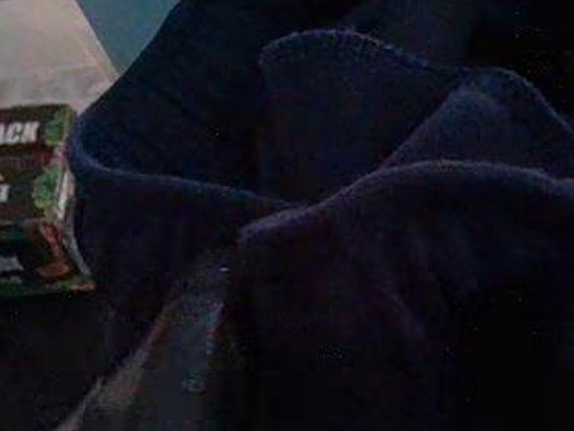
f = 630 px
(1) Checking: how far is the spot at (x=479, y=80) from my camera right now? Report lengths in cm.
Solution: 8.2 centimeters
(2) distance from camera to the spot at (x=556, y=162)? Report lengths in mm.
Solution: 77 millimeters
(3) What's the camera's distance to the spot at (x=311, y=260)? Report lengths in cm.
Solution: 6.8 centimeters
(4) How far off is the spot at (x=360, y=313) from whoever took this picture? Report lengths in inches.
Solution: 2.7 inches
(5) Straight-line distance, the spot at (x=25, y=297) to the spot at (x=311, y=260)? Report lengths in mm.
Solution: 807 millimeters
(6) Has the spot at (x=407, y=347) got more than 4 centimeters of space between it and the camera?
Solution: yes
